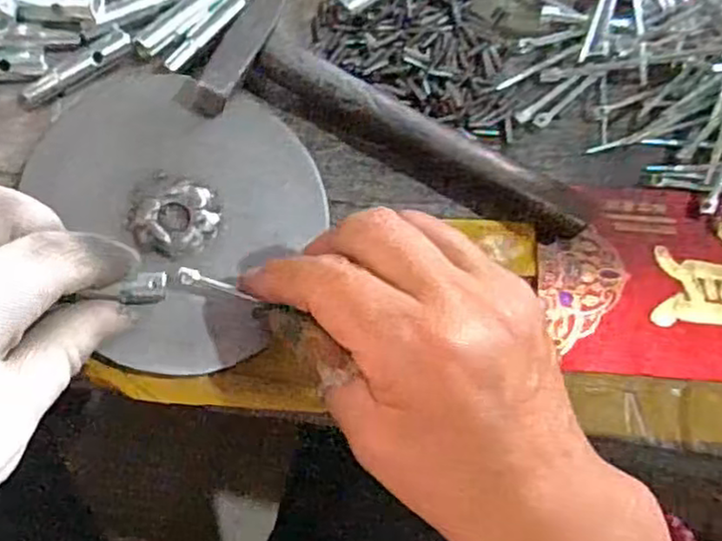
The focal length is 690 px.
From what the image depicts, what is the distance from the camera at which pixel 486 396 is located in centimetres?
22.2

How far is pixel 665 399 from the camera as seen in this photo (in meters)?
0.339

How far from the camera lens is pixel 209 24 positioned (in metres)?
0.309

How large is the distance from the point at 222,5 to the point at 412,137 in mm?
102

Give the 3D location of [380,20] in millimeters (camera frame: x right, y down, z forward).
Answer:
(3, -112, 337)

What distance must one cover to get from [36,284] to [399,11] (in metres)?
0.217

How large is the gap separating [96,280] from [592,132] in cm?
24.4

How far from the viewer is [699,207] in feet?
1.189

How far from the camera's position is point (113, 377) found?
26.5 centimetres

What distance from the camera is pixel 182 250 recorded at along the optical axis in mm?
277

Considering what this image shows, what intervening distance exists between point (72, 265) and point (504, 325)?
0.459 feet

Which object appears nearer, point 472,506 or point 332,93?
point 472,506

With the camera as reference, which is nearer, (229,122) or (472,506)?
(472,506)

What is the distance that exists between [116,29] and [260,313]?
14.1 cm

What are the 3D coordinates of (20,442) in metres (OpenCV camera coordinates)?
(-0.120, 0.060, 0.218)

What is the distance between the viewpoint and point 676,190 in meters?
0.363

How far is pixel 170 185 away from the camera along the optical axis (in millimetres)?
281

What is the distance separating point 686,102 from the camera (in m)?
0.372

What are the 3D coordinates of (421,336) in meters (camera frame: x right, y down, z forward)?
(0.016, 0.021, 0.218)

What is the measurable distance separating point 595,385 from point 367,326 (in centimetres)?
14.7
